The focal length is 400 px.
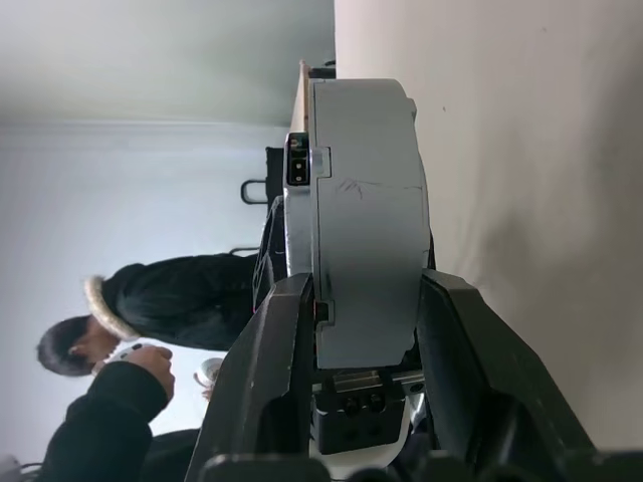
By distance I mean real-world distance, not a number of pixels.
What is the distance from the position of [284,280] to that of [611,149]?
13.2 centimetres

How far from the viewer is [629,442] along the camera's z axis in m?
0.14

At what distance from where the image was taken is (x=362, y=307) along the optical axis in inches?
3.73

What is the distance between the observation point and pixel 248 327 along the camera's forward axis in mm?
74

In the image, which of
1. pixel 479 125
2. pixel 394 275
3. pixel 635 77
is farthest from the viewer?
pixel 479 125

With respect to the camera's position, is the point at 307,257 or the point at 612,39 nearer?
the point at 307,257

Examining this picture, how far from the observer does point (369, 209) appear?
9.1cm

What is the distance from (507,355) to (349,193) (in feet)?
0.15

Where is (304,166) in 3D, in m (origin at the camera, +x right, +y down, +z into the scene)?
(-0.003, -0.019, 0.105)

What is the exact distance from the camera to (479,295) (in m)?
0.08

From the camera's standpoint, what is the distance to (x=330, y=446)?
16.2 cm

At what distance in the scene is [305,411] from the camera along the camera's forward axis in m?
0.07

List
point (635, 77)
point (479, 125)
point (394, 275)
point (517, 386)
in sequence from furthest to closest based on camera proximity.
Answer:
point (479, 125) → point (635, 77) → point (394, 275) → point (517, 386)

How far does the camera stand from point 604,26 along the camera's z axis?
0.14 meters

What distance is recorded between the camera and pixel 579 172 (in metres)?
0.16

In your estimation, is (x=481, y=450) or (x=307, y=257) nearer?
(x=481, y=450)

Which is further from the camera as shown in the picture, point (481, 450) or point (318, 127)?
point (318, 127)

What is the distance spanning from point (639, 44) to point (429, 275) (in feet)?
0.39

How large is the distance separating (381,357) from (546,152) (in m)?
0.13

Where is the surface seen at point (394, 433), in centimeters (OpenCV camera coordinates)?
(3.3, 8.2, 16.6)

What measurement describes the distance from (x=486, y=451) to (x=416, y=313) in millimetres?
36

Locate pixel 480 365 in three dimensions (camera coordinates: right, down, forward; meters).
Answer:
(0.027, 0.020, 0.064)

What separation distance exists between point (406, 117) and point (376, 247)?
0.119ft
